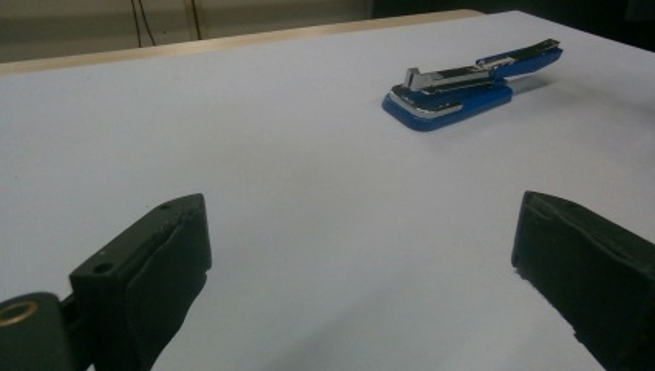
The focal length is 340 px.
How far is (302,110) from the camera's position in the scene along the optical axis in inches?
11.53

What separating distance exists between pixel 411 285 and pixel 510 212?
94mm

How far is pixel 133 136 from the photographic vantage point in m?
0.25

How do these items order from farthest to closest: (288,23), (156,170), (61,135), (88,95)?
(288,23)
(88,95)
(61,135)
(156,170)

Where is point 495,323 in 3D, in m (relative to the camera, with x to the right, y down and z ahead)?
(0.080, 0.066, 0.159)

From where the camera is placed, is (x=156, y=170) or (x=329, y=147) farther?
(x=329, y=147)

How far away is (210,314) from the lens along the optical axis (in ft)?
0.50

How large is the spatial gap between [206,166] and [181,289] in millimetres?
166

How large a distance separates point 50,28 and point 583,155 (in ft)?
4.70

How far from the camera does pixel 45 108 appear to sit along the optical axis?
0.27 m

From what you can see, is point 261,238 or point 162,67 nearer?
point 261,238

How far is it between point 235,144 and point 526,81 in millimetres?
326

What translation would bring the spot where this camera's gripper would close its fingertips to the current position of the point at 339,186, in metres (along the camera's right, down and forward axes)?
(-0.002, -0.007, 0.110)

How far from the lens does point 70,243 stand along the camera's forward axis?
177 millimetres

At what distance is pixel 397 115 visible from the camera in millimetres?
288

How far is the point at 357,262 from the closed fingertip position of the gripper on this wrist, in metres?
0.07

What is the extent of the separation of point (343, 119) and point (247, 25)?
4.576 ft

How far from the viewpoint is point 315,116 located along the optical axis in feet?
0.94

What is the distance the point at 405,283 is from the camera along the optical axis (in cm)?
17.3

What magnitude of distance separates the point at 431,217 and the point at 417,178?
0.04 metres

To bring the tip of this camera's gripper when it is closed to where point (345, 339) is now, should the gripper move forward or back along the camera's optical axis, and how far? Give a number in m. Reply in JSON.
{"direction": "forward", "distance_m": 0.036}

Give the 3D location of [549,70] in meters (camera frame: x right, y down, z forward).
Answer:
(0.268, -0.140, 0.402)

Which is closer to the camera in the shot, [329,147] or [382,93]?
[329,147]

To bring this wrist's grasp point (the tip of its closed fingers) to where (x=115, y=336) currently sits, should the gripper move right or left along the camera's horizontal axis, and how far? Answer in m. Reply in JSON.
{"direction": "left", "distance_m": 0.048}

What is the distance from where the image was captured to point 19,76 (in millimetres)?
304

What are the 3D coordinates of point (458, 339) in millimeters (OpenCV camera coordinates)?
(60, 70, 153)

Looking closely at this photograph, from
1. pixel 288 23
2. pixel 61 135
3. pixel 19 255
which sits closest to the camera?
pixel 19 255
